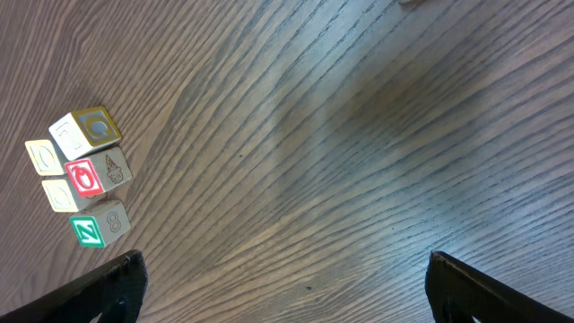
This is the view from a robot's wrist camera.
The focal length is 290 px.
Gripper yanks the cream hammer-picture cube at (84, 131) sideways, camera view: which way does it go, left or right? Answer in JSON.
Answer: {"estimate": "right"}
If the gripper was sweeping rightward in the camera view to line up with the pale block at (100, 223) and stopped now, which describes its error, stopped short or overshot? Answer in JSON.
Answer: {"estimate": "overshot"}
If the screen darkens row by row starting at the top, which of the cream hammer-picture cube at (84, 131) or the pale block at (100, 223) goes dark first? Answer in JSON.
Answer: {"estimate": "the cream hammer-picture cube"}
